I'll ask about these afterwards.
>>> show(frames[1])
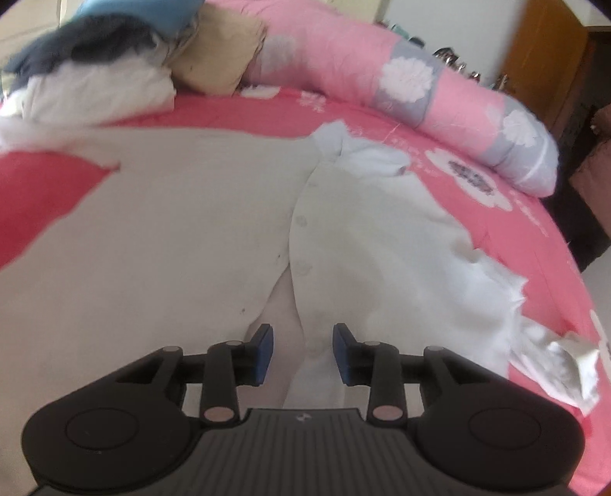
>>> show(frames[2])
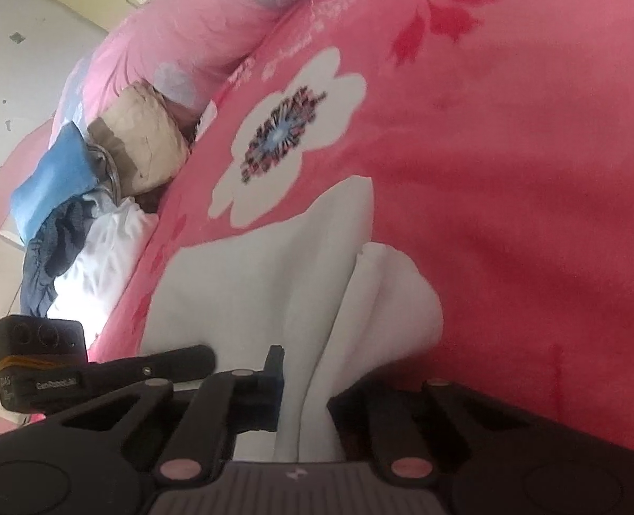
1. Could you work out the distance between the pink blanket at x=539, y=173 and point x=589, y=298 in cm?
5.8 cm
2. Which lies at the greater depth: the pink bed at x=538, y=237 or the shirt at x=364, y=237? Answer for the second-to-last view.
the pink bed
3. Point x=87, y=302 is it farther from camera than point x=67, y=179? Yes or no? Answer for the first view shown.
no
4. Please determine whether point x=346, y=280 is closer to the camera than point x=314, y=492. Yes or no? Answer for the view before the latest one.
no
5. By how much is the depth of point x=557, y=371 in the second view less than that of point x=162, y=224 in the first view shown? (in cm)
12.5 cm
